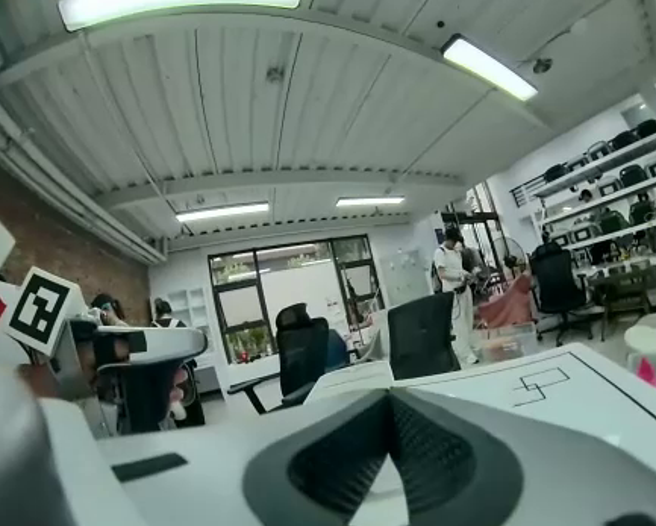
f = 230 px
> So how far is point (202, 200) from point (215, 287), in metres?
1.9 m
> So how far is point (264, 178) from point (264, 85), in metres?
1.3 m
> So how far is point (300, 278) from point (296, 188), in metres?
1.9 m
